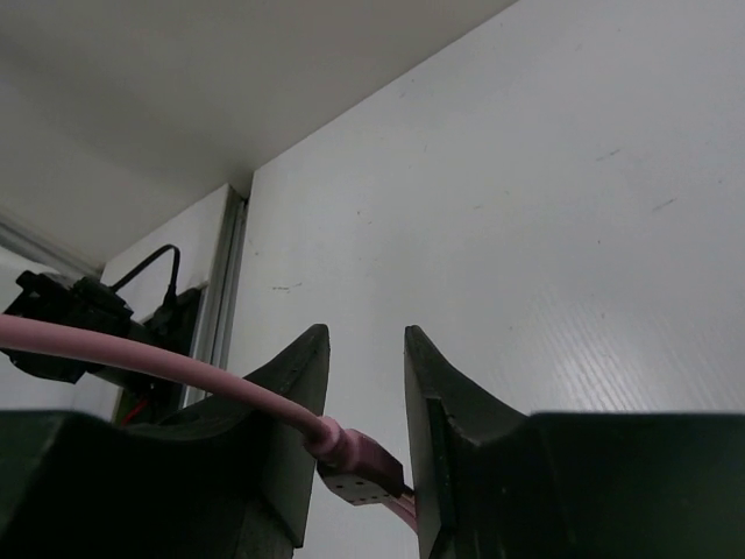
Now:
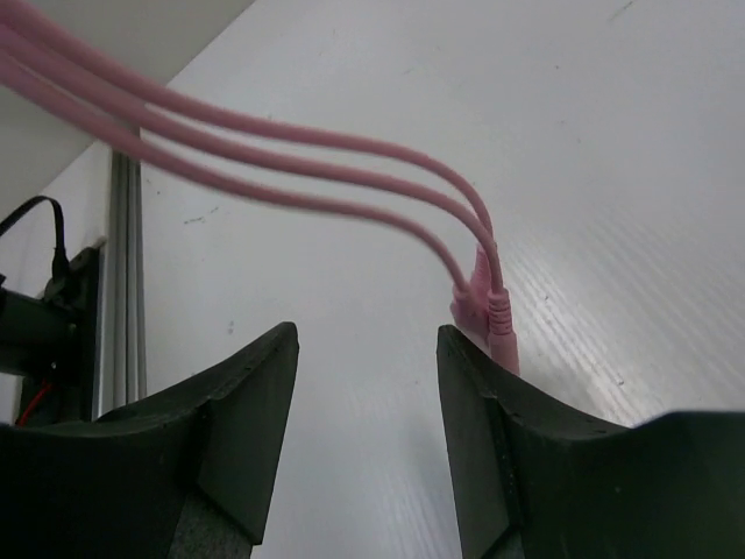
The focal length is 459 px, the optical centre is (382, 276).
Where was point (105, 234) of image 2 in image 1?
[208, 279]
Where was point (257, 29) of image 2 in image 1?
[362, 126]
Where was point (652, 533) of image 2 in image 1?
on the gripper
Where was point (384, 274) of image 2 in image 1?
hidden
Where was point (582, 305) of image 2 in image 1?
hidden
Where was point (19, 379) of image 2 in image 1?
[120, 389]
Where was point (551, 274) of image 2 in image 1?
hidden
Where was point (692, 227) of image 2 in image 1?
hidden
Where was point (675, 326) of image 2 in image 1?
hidden
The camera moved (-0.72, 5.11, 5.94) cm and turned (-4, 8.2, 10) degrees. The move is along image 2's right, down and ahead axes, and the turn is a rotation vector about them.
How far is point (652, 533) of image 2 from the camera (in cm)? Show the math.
In image 1: it moves with the camera, so can't triangulate
Depth by eye ≈ 3.7 cm
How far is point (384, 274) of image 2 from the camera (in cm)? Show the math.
In image 1: hidden, so can't triangulate
Depth by eye ≈ 25.4 cm
